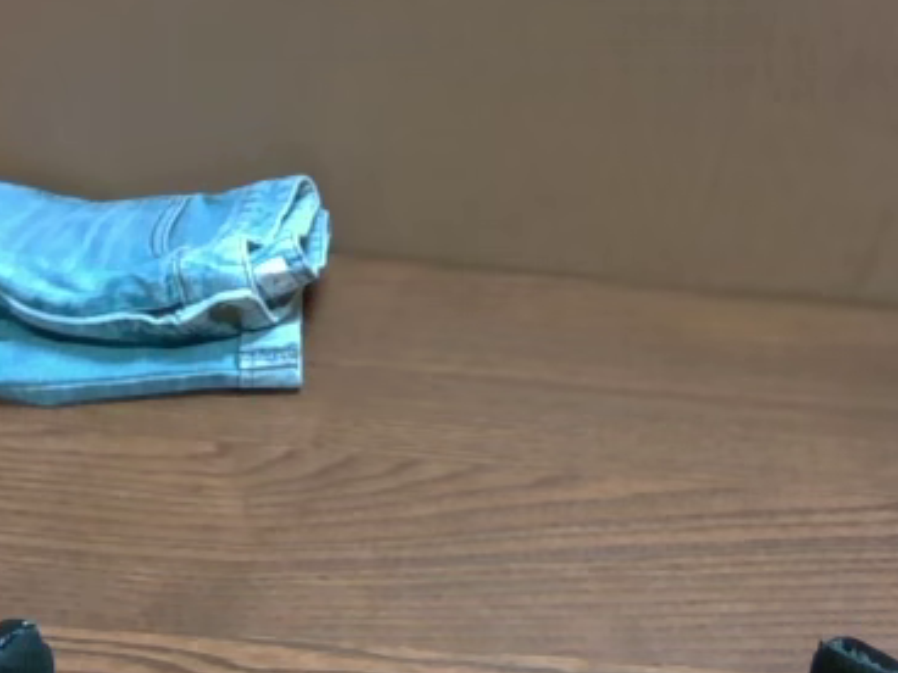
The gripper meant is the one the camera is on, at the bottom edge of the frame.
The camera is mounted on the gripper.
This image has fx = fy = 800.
1. Sideways move to line up with the jeans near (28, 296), please. (in mm) Digits only. Count right as positive.
-212
2. How far in front of the tool tip does the jeans sit along the tool axis, ignoring sideways offset, in mm? Digits only.
317
